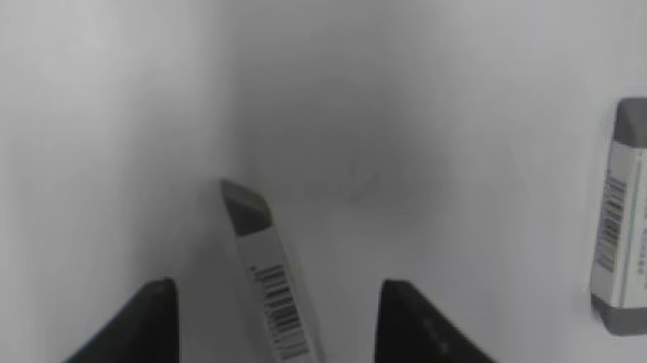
how much distance between gripper fingers and the rectangular eraser @ [627, 270]
In centimetres, please. Digits only.
Answer: 10.9
